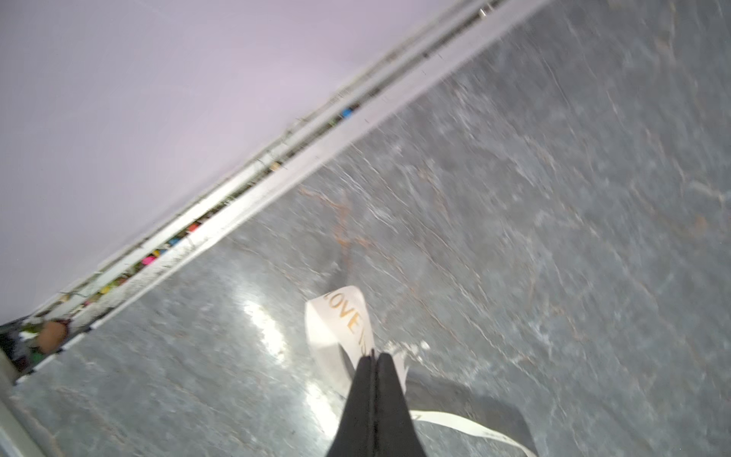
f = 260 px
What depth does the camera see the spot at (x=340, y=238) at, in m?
About 0.208 m.
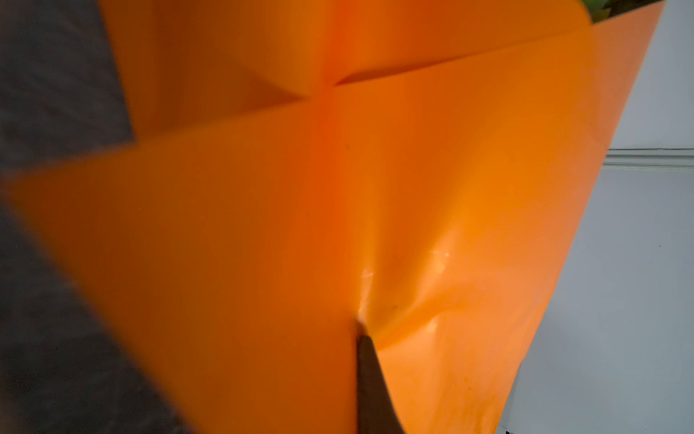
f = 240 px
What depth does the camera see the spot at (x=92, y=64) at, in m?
About 0.043 m.
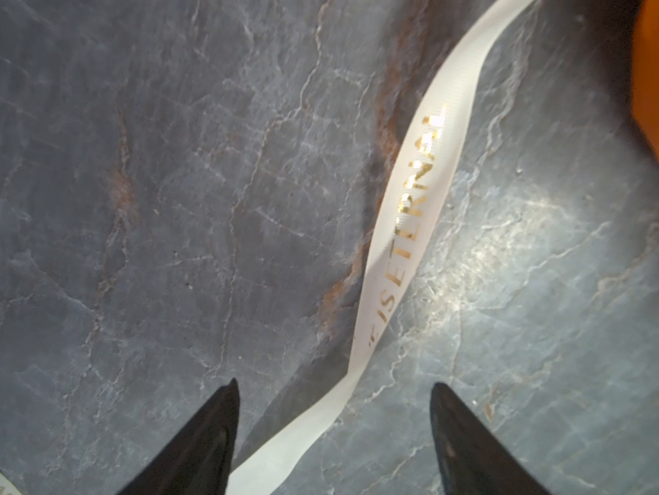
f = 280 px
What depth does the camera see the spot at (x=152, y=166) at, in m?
About 0.114 m.
